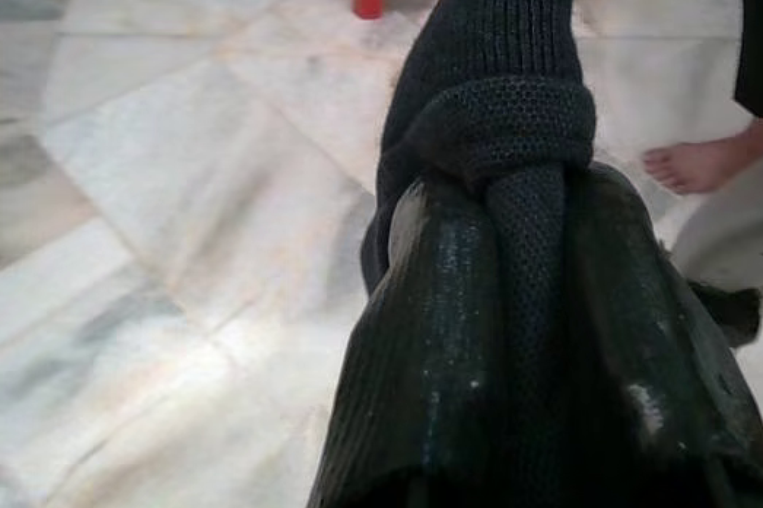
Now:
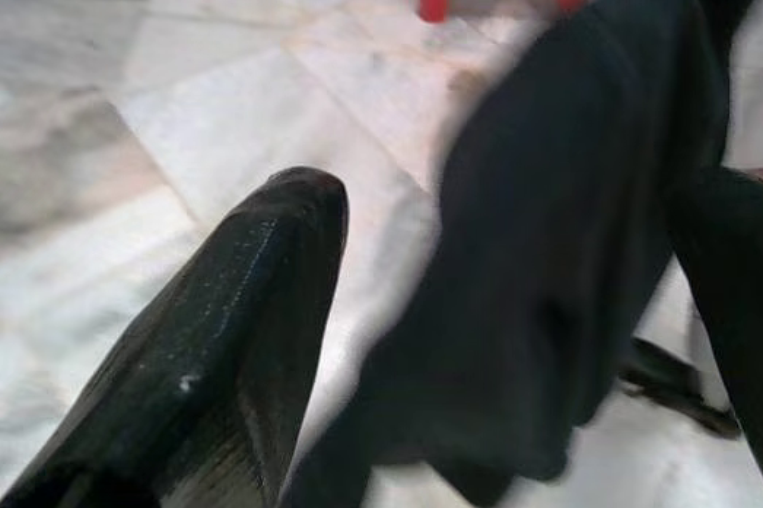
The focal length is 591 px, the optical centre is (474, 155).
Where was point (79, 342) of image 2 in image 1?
[14, 398]
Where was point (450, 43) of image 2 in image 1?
[389, 39]
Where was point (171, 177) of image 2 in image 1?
[103, 208]
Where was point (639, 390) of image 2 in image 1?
hidden
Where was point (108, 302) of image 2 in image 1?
[45, 351]
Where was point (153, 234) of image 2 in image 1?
[89, 270]
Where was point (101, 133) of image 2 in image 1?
[22, 168]
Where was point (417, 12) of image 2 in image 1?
[352, 9]
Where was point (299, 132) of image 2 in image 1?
[238, 146]
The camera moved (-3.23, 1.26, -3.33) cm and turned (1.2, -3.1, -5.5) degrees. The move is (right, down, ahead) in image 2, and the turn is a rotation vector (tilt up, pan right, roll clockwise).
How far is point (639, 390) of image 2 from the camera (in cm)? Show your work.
Same point in image 1: hidden, so can't triangulate
Depth by eye ≈ 79.8 cm
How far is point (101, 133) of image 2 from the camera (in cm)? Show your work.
Same point in image 1: (22, 168)
Lens distortion: small
Without the rotation = (22, 168) rotated by (-1.2, 3.1, 5.5) degrees = (71, 139)
Shift in x = 71 − 101 = -30 px
Pixels from centre = 71 − 474 = -403 px
Depth = (focal length × move right − pixels from centre × move ahead) / shift = (591 × (-3.23) − (-403) × (-3.33)) / (-30) = (-1908.93 − 1341.99) / (-30) = -3250.92 / (-30) = 108.4 cm
